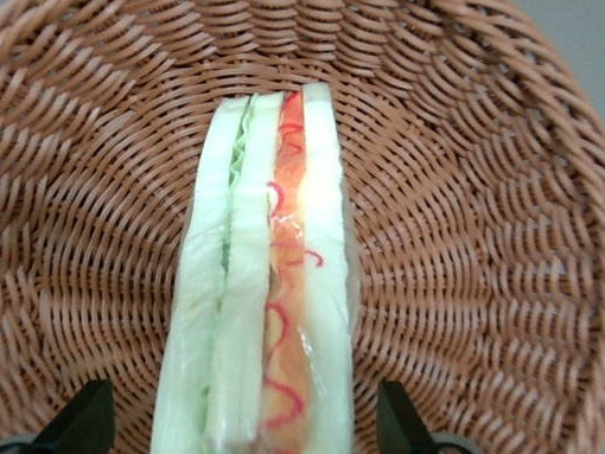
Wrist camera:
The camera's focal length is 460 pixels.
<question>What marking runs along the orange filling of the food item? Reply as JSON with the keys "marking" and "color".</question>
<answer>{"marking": "squiggly line", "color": "red"}</answer>
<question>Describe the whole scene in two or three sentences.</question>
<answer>A wrapped sandwich with pale bread, a green layer and an orange filling lies inside a round brown woven basket. Two dark gripper fingers reach in from the bottom edge, one on each side of the sandwich. A bit of plain grey surface shows in the top right corner.</answer>
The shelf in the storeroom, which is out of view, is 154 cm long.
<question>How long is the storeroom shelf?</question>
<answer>154 cm</answer>
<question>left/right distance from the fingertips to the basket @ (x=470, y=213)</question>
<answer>10 cm right</answer>
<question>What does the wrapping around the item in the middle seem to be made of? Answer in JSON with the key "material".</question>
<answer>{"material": "clear plastic"}</answer>
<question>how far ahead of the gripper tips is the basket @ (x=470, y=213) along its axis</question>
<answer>6 cm</answer>
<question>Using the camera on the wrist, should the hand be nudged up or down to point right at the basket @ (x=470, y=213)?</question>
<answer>Up</answer>
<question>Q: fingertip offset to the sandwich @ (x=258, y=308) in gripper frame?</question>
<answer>1 cm right, 4 cm up, 4 cm back</answer>
